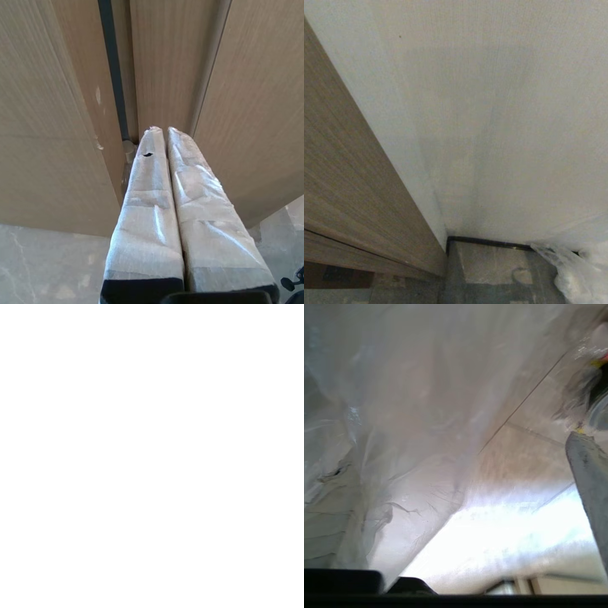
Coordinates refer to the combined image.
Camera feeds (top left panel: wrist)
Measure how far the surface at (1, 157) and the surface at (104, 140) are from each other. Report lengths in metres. 0.111 m
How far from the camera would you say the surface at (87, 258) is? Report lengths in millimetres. 659 mm
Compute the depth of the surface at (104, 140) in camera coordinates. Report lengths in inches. 10.7 in
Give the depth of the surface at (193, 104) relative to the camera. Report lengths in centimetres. 29.5 cm
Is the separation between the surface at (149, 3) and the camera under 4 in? No
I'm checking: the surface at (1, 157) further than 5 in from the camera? Yes
